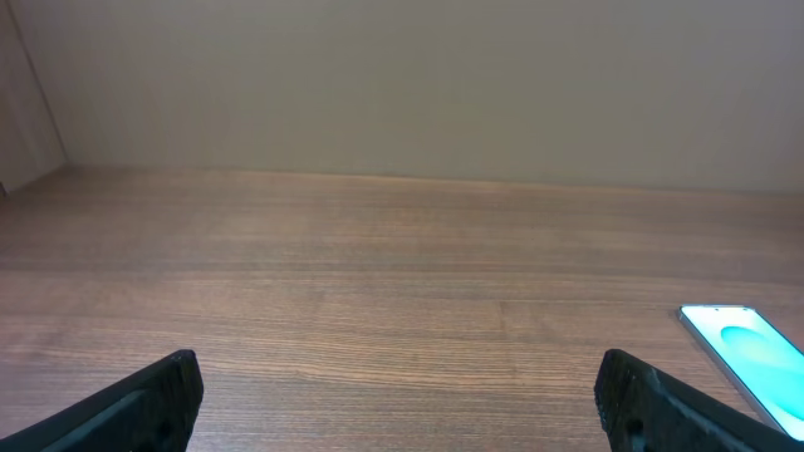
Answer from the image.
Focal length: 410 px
[request] How far apart sideways are the gripper tips and the phone at (758, 358), and in what direction? Give it in cm.
[reply] right 28.6 cm
[request] How far is it, along the gripper's heading, from the fingertips to the phone at (758, 358)? Give it in cm.
[reply] about 17.5 cm
